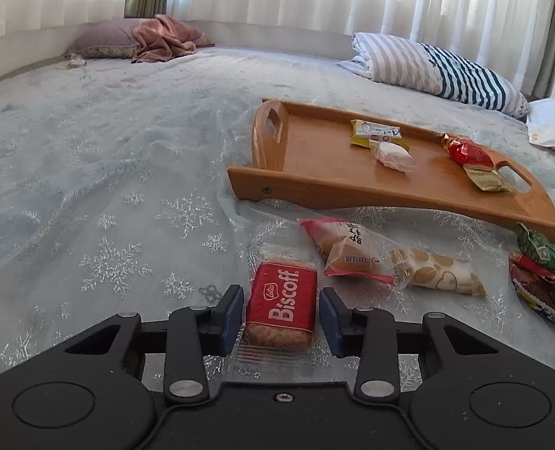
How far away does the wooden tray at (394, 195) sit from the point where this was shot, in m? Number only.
0.242
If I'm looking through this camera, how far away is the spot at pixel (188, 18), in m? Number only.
1.429
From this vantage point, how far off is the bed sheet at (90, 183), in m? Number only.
0.230
